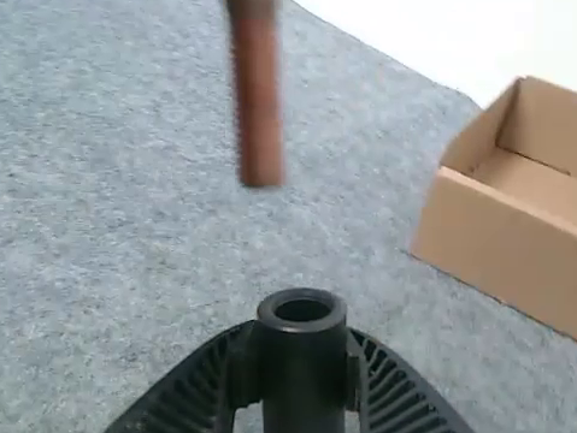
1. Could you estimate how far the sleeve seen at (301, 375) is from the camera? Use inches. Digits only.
4.5
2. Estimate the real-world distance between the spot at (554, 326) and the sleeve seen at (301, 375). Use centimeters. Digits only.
25.0
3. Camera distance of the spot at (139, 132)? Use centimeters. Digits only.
41.3
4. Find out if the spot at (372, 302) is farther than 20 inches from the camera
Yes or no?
no
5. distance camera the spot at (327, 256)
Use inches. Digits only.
13.2
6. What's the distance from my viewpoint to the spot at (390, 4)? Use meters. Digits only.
0.572
